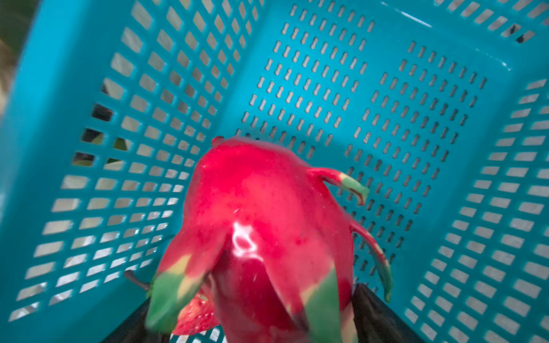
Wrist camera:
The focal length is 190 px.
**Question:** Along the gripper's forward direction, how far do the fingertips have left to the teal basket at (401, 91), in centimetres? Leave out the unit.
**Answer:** 11.3

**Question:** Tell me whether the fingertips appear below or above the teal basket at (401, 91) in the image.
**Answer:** below

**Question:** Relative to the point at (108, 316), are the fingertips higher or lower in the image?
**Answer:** higher

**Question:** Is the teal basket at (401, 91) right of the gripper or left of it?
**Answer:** right

